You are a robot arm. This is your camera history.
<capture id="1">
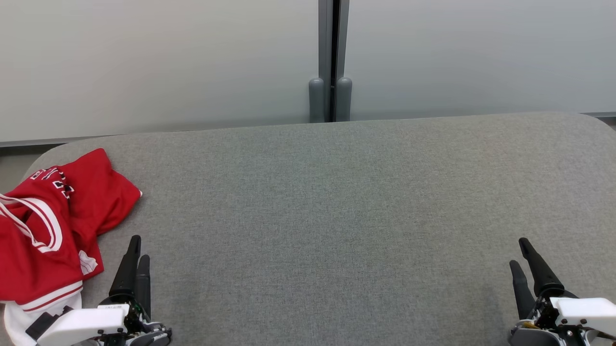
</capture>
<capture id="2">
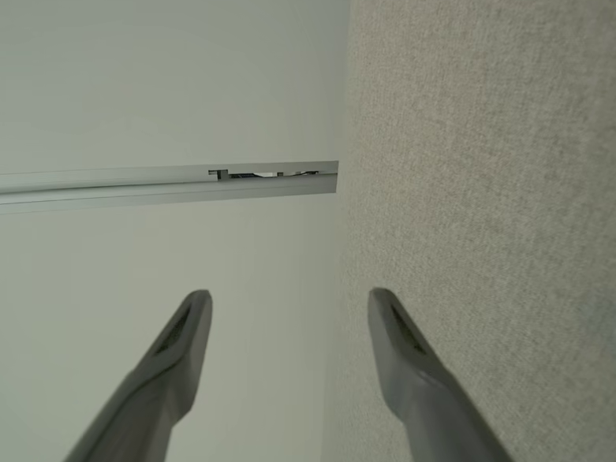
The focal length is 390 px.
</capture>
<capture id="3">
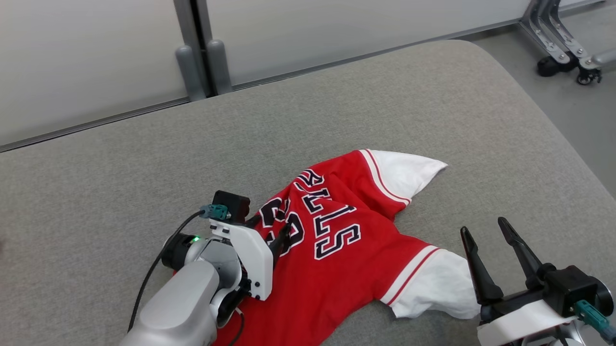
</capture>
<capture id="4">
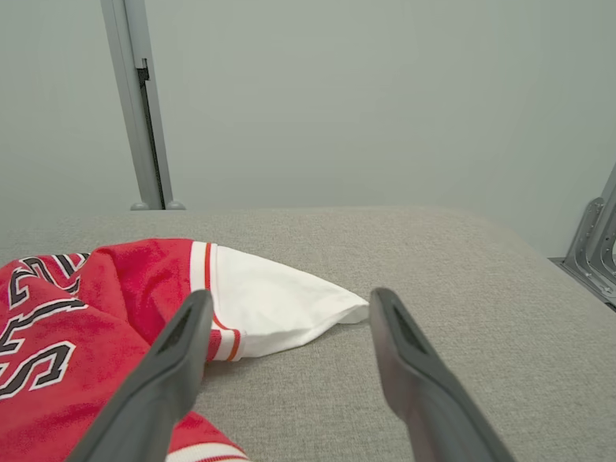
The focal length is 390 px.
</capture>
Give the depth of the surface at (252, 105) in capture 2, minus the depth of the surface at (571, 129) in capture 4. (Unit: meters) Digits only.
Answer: -0.159
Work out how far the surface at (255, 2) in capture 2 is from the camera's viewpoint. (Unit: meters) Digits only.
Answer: 0.646
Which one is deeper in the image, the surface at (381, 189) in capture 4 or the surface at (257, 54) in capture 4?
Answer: surface at (381, 189) in capture 4
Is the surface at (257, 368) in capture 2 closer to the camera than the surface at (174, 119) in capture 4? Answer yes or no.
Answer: No
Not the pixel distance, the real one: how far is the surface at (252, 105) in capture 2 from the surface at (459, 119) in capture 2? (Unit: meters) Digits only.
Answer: 0.578
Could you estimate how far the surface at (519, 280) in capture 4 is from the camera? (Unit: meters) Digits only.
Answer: 0.369
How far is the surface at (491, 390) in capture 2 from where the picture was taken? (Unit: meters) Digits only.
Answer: 0.162
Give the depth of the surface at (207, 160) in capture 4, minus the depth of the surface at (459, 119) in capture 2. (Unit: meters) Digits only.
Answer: 0.605
